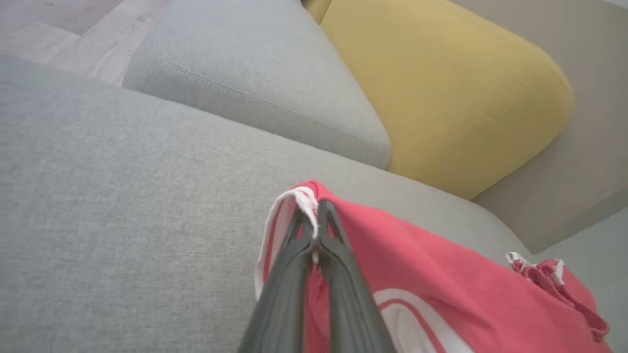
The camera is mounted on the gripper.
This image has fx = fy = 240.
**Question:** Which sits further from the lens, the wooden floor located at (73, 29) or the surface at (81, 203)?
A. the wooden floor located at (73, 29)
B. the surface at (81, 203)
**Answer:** A

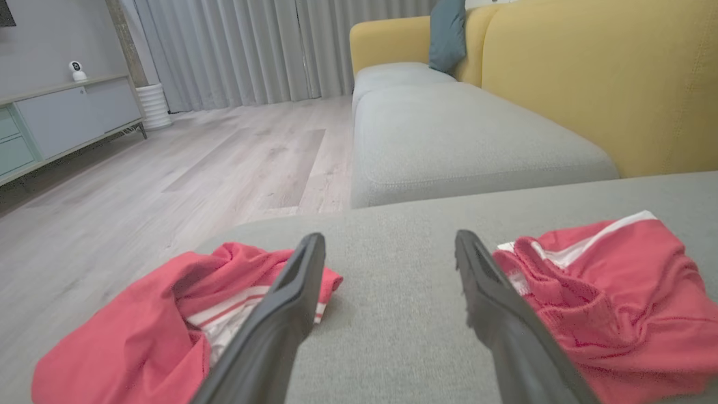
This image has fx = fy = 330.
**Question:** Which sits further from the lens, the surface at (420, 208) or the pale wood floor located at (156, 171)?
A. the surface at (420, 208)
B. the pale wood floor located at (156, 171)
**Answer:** B

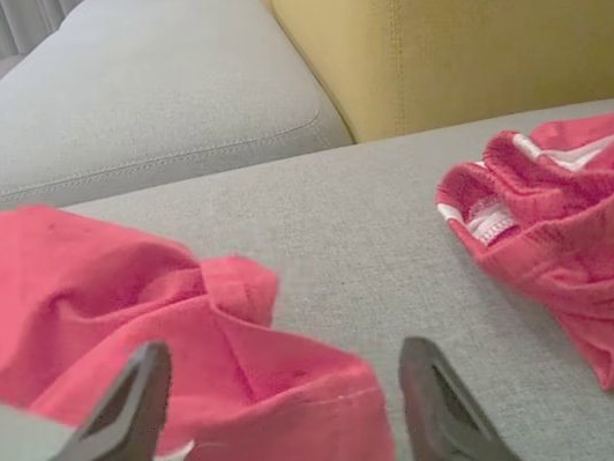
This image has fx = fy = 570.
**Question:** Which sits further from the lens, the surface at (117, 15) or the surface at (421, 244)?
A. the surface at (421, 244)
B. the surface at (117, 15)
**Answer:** B

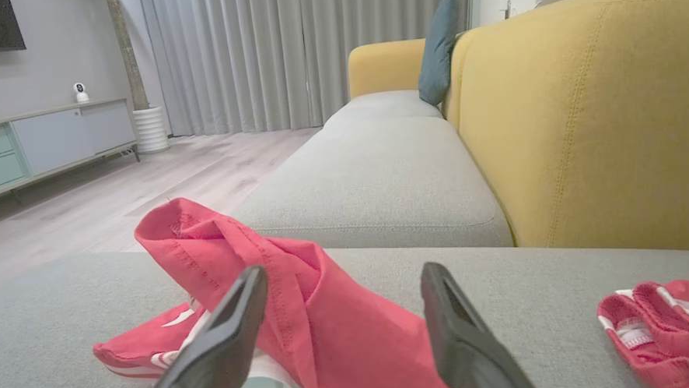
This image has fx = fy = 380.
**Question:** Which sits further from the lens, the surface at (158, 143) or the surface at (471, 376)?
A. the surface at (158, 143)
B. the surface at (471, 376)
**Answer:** A

